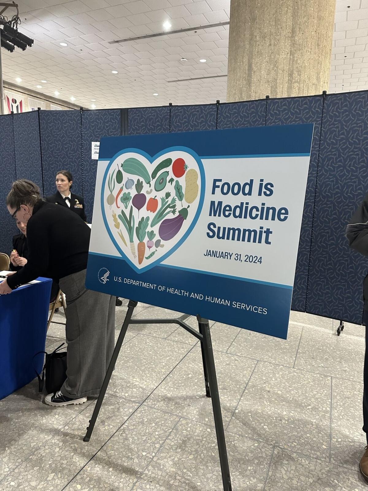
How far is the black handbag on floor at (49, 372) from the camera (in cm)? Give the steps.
Edge pixels: (64, 342), (39, 392)
Physical size ≈ 36.5 cm
Apparent size = sqrt((64 - 39)^2 + (392 - 342)^2) = 56 px
Focal length ≈ 320 px
Depth = focal length * physical size / apparent size = 320 * 36.5 / 56 = 208.6 cm
